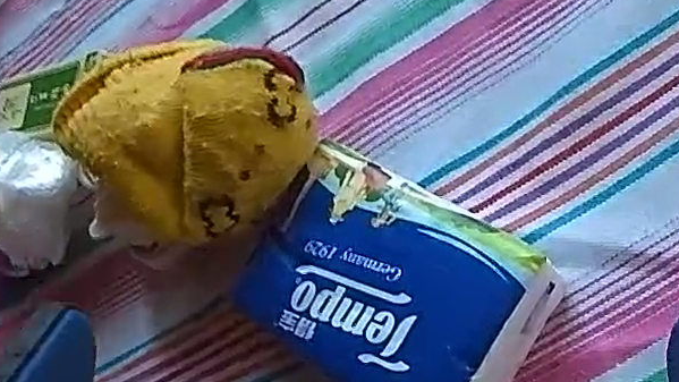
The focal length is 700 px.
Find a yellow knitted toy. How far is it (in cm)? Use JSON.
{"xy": [191, 137], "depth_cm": 17.9}
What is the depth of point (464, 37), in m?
0.211
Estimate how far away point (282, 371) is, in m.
0.194
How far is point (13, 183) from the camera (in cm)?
22.1
